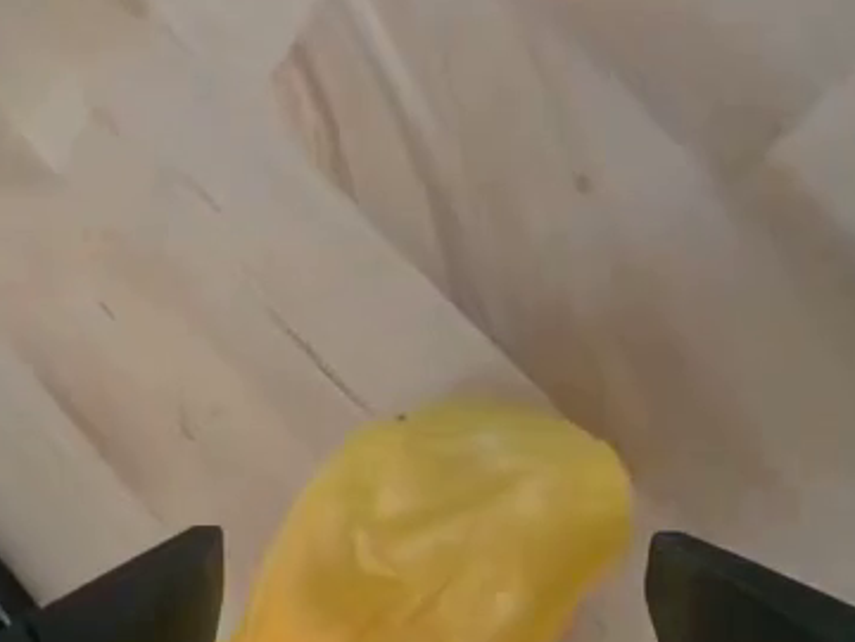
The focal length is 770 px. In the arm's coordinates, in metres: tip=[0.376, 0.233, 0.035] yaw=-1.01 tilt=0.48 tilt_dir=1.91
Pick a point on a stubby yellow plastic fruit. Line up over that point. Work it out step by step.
Stubby yellow plastic fruit: at (454, 536)
Where the gripper would land: (463, 544)
Gap right in the picture ~ -0.002 m
Gap up in the picture ~ 0.001 m
Picture right, in the arm's axes = (cos(yaw), sin(yaw)) = (cos(-1.01), sin(-1.01)) = (0.532, -0.847)
Picture up, in the arm's axes = (-sin(yaw), cos(yaw)) = (0.847, 0.532)
Move = gap right * picture right + gap up * picture up = -0.002 * (0.532, -0.847) + 0.001 * (0.847, 0.532) = (0.000, 0.002) m
Goal = tip + move = (0.376, 0.233) + (0.000, 0.002) = (0.376, 0.235) m
Length of the move = sqrt(0.000**2 + 0.002**2) = 0.002 m
Lined up before the move (within 0.02 m)? 0.002 < 0.02, so yes
